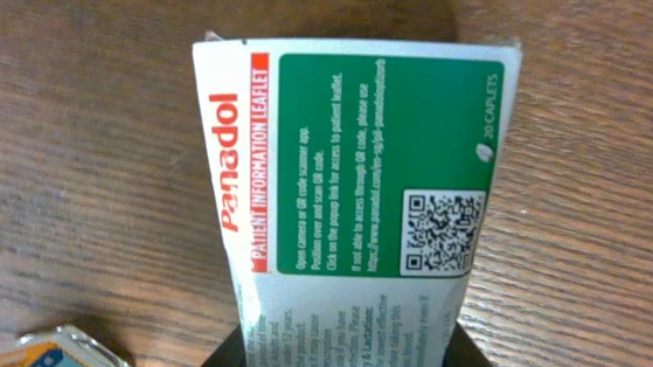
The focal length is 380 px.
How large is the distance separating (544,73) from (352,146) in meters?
0.057

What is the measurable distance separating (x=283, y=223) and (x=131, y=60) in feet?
0.190

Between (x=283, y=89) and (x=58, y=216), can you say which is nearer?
(x=283, y=89)

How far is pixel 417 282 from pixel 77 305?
3.71 inches

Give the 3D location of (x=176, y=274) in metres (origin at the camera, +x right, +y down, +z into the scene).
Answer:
(-0.040, 0.024, 0.101)

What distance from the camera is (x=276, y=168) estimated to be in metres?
0.061

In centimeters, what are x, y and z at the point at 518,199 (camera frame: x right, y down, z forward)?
(4.8, 0.4, 9.5)

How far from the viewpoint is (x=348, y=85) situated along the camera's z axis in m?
0.058

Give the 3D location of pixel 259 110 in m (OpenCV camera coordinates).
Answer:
(-0.010, -0.011, 0.059)

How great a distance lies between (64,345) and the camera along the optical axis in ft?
0.320

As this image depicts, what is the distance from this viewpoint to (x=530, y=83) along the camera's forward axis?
88 millimetres

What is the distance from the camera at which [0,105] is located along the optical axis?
0.091 metres

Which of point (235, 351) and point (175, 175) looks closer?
point (235, 351)

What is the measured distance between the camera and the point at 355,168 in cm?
6.1

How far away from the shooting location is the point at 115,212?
97mm

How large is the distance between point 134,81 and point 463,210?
7.8cm

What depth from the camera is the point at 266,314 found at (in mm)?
67

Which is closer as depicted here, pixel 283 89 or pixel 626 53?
pixel 283 89

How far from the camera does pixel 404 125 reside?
0.196ft

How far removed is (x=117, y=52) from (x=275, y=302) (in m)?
0.068

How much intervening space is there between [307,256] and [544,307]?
0.077 m
